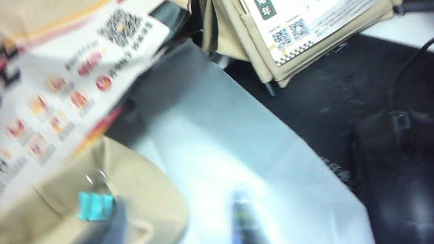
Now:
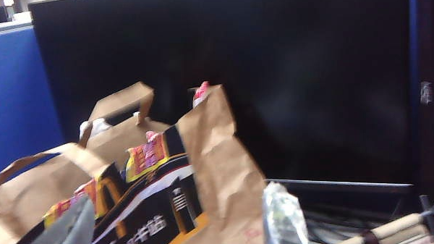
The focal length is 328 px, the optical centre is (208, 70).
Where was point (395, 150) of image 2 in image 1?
out of view
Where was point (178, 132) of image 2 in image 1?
out of view
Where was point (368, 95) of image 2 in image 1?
out of view
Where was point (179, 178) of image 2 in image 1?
out of view
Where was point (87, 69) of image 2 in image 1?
out of view
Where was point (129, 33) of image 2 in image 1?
out of view
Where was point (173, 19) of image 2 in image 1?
out of view
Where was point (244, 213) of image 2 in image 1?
out of view
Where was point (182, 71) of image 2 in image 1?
out of view
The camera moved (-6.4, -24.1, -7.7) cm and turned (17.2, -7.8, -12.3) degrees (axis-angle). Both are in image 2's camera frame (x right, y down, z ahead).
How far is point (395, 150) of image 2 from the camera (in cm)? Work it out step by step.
Same point in image 1: out of view, so can't triangulate
Estimated depth ~ 51.0 cm
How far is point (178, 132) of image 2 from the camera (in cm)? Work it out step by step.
Same point in image 1: out of view, so can't triangulate
Estimated depth ~ 41.3 cm
